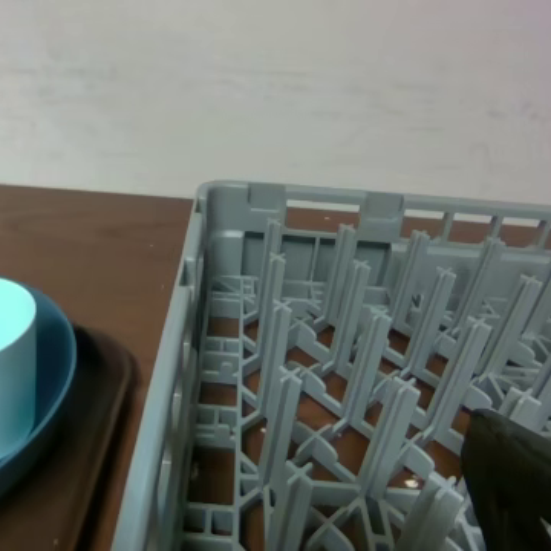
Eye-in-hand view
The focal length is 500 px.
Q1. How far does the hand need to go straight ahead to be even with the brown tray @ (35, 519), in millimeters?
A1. 101

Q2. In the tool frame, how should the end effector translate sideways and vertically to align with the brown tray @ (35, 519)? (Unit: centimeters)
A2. left 8.7, down 14.3

